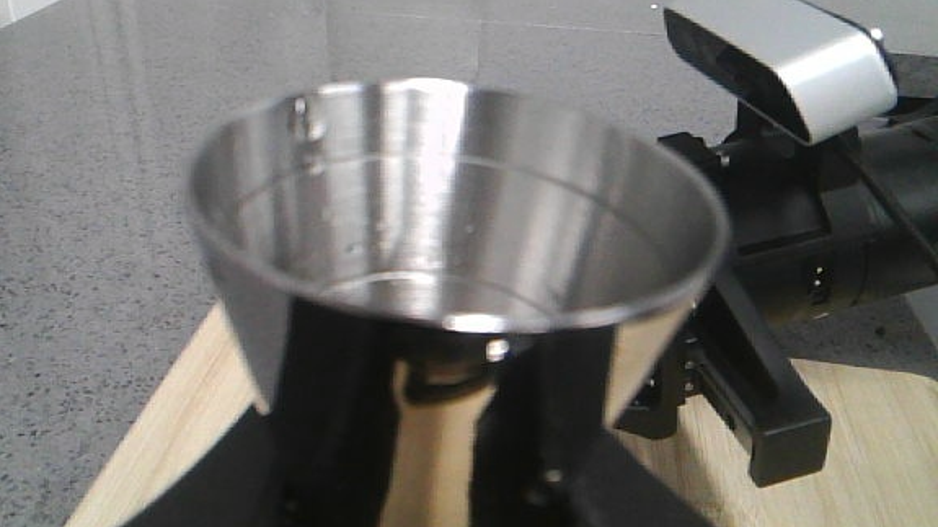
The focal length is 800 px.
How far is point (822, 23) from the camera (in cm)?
20.5
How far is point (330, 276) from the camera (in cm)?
9.7
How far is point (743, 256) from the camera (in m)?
0.243
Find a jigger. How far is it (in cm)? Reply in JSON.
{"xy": [457, 268], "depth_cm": 9.9}
